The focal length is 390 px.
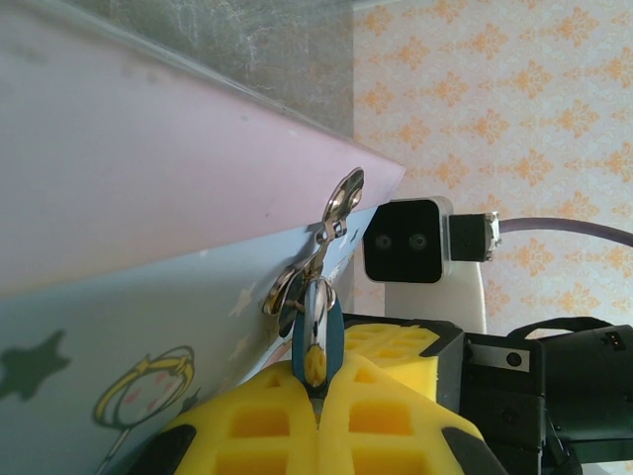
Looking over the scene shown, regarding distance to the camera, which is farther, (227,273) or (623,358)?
(623,358)

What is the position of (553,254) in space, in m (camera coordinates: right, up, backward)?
(0.381, -0.026, -0.609)

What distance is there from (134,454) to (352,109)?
25.49 inches

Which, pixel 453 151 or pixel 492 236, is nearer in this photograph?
pixel 492 236

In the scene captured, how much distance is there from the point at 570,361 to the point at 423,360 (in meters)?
0.14

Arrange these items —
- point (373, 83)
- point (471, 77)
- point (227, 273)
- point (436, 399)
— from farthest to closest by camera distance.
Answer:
point (373, 83)
point (471, 77)
point (436, 399)
point (227, 273)

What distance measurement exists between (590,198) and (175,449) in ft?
2.31

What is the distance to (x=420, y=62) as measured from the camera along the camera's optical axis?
26.70 inches

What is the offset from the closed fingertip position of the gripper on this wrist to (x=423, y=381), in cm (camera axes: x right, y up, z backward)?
(3.5, -1.1, -3.0)

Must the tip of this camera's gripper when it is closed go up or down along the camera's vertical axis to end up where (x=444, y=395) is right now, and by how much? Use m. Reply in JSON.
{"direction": "down", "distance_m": 0.020}

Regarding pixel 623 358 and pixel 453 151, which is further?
pixel 453 151

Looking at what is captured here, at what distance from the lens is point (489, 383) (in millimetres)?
171

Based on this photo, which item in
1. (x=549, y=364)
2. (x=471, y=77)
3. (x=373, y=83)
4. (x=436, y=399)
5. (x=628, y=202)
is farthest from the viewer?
(x=373, y=83)

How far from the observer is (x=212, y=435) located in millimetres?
61

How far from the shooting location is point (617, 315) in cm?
58.1

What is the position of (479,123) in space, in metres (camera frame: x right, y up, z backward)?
(0.280, 0.192, -0.646)

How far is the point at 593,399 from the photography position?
7.77 inches

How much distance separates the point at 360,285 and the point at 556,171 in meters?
0.36

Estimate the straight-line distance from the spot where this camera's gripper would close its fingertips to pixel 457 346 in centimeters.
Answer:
7.9

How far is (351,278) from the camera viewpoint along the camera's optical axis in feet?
2.16

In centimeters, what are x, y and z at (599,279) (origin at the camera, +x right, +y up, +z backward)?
(44.0, -6.3, -58.8)

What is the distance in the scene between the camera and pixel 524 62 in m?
0.62

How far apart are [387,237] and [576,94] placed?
59.1 centimetres

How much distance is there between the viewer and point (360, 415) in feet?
0.23

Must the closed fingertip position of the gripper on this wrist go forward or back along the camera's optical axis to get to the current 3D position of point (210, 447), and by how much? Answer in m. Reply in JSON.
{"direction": "back", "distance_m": 0.036}

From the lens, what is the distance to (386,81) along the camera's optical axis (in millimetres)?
699

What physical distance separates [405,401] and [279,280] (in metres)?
0.04
